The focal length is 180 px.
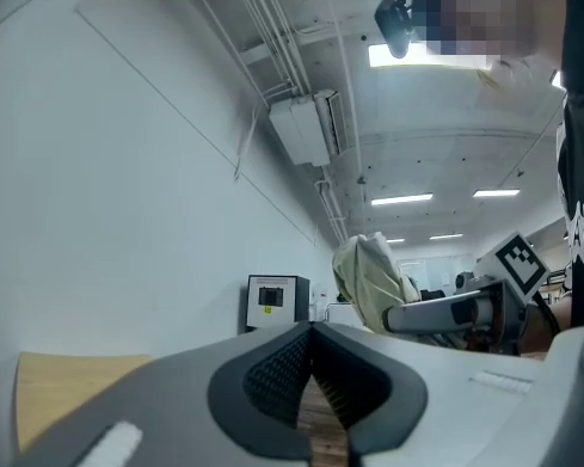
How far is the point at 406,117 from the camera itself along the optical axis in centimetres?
207.5

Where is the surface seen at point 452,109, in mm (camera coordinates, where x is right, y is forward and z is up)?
(2276, 1704, 1846)

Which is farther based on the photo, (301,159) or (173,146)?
(301,159)

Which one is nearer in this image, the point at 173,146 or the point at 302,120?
the point at 173,146

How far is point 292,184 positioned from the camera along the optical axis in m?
2.884

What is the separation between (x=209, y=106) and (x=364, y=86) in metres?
1.864

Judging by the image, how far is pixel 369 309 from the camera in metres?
0.206

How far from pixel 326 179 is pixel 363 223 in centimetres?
397.4

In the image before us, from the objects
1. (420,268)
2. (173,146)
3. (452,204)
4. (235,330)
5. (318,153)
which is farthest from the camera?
(420,268)

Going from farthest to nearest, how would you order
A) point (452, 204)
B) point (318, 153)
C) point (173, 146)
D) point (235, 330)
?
point (452, 204) > point (318, 153) > point (235, 330) > point (173, 146)

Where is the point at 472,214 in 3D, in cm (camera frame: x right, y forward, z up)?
(668.9, 480.7, 73.5)

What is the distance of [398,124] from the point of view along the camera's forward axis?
222.8cm

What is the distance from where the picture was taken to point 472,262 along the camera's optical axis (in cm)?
488.1

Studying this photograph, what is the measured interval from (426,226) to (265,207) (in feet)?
21.833

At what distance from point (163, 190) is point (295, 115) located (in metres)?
1.508

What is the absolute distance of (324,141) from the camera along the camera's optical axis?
6.644ft

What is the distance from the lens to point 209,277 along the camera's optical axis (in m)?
1.196

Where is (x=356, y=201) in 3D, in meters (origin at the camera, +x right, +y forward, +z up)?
(1.811, 4.825, 0.921)

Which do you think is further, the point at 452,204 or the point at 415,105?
the point at 452,204

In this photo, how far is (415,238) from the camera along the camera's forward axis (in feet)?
19.618

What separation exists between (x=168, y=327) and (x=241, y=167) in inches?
53.45

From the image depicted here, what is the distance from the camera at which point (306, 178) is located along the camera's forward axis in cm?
367.6

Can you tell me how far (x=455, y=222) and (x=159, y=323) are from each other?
8.382m
